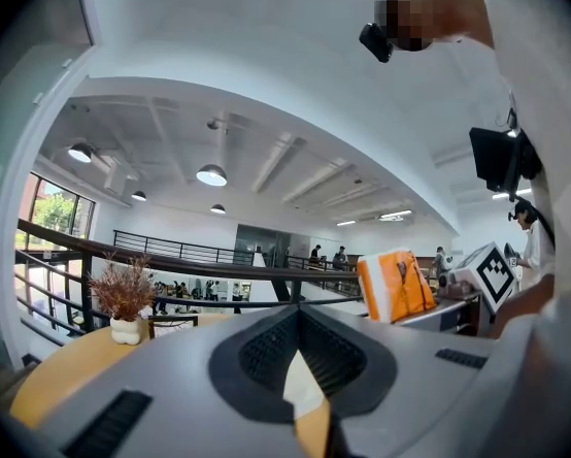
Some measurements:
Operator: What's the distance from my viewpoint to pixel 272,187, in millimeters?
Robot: 5357 millimeters
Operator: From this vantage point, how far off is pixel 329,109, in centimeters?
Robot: 123.2 centimeters
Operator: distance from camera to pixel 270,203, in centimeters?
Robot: 614.8 centimeters
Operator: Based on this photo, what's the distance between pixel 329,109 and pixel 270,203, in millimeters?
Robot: 5017 millimeters
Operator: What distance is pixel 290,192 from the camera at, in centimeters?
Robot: 552.5 centimeters
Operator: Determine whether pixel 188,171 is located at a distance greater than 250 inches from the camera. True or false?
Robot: false
